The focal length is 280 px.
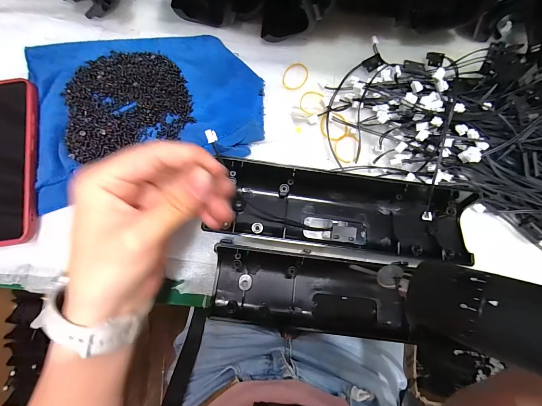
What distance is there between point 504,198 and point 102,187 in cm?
34.4

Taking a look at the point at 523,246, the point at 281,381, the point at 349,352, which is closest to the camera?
the point at 523,246

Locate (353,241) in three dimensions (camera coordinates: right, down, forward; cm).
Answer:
(7.9, 3.7, 26.7)

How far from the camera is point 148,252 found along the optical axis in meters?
0.155

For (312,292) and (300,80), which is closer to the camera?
(312,292)

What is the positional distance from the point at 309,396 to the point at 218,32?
1.447ft

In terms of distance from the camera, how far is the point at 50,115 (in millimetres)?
279

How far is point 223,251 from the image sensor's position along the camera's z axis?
261 mm

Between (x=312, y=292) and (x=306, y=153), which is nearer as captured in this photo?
(x=312, y=292)

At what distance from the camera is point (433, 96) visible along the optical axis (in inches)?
10.38

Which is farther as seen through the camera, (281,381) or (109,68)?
(281,381)

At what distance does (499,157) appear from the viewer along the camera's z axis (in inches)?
10.62

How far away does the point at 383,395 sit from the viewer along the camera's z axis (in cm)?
42.4

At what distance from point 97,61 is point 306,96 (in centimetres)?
22.1

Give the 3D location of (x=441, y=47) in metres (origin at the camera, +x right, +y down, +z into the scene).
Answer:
(0.192, -0.176, 0.315)

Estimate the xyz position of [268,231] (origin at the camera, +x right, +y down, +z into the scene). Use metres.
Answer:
(-0.002, 0.027, 0.264)

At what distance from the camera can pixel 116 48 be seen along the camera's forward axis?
29.6 centimetres

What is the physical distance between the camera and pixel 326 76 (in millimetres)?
305

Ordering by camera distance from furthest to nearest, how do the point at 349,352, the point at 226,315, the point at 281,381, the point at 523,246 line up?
the point at 349,352
the point at 281,381
the point at 523,246
the point at 226,315

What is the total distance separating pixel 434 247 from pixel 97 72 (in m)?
0.375

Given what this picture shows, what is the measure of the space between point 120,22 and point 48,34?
0.077m

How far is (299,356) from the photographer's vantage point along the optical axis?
1.394 ft
